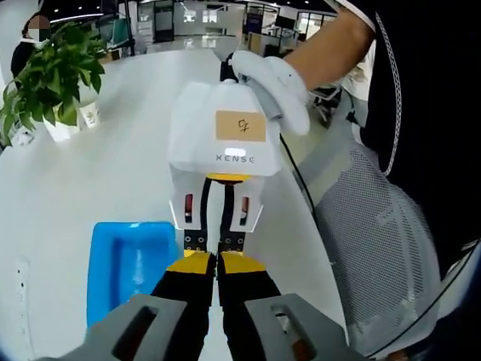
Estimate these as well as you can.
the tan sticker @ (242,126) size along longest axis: 2.5 centimetres
